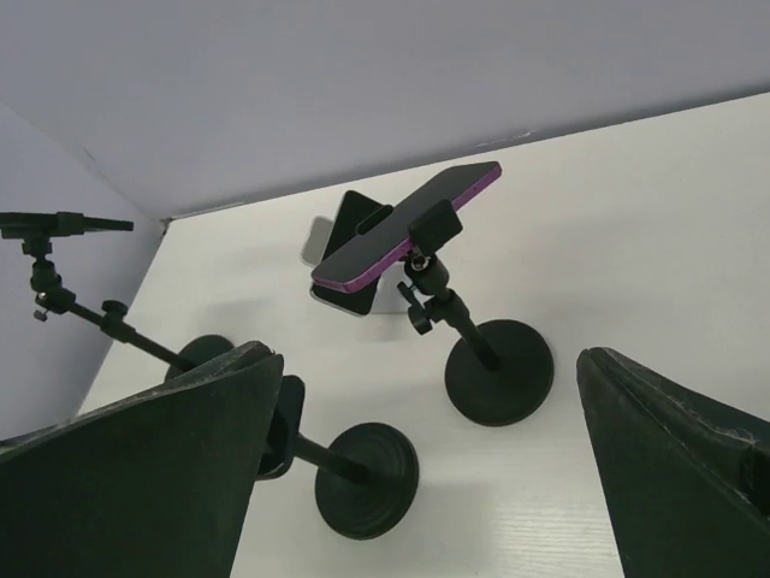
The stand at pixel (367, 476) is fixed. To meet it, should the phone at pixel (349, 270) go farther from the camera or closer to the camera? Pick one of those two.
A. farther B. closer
A.
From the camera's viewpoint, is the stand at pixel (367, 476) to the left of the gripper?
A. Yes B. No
A.
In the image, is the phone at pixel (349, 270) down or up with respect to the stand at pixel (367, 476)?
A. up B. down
A.
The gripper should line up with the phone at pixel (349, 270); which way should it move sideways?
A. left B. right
A.
